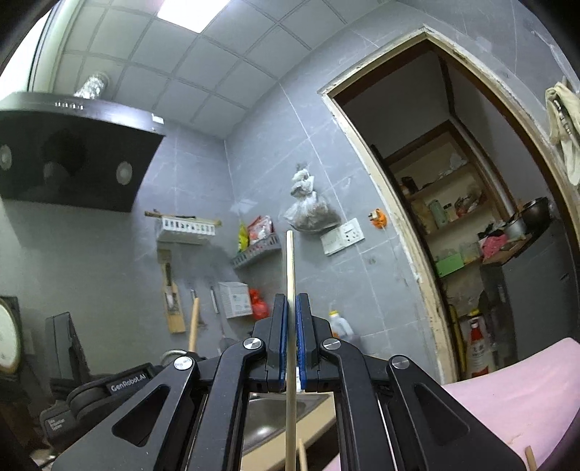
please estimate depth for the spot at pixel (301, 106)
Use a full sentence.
The camera is separated from the spot at pixel (301, 106) by 102.2 centimeters.
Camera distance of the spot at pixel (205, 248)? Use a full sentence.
From the lens, the spot at pixel (205, 248) is about 101.4 centimeters away.
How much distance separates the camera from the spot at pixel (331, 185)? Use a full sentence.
The spot at pixel (331, 185) sits 88.1 centimeters from the camera.
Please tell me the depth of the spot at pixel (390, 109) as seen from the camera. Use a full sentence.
The camera sees the spot at pixel (390, 109) at a depth of 152.8 centimeters.
